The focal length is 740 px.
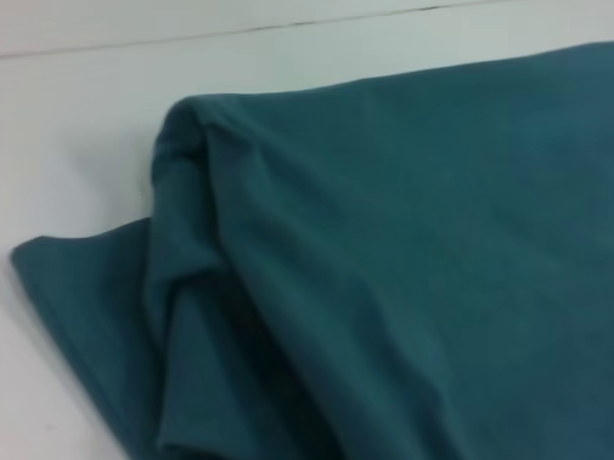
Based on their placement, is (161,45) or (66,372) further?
(161,45)

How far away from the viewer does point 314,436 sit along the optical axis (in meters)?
0.237

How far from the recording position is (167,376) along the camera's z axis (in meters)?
0.236

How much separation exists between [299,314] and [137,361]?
57 millimetres

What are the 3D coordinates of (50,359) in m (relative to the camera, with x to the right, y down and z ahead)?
(-0.083, 0.042, 0.238)

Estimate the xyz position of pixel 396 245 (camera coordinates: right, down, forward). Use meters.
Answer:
(0.038, 0.007, 0.316)

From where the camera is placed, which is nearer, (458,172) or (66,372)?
(66,372)

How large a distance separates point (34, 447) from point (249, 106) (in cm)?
16.4

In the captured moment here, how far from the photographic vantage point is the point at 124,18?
38.5cm

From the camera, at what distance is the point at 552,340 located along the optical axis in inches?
12.23

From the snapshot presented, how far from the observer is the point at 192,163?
0.292m

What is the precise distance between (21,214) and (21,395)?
7.8cm

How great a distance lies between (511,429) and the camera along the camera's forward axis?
0.268 meters

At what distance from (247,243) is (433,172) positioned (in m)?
0.130

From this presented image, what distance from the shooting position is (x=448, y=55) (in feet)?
1.520

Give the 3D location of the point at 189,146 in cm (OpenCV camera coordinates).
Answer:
(-4.7, -3.4, 29.3)

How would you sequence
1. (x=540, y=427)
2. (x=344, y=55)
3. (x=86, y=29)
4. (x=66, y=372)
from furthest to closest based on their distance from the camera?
(x=344, y=55)
(x=86, y=29)
(x=540, y=427)
(x=66, y=372)

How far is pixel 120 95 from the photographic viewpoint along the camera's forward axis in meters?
0.341

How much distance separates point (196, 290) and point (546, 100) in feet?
0.881

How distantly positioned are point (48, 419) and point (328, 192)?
0.140m

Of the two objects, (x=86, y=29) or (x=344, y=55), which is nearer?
(x=86, y=29)

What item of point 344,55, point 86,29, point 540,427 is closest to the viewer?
point 540,427

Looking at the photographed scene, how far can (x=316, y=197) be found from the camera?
0.297 metres
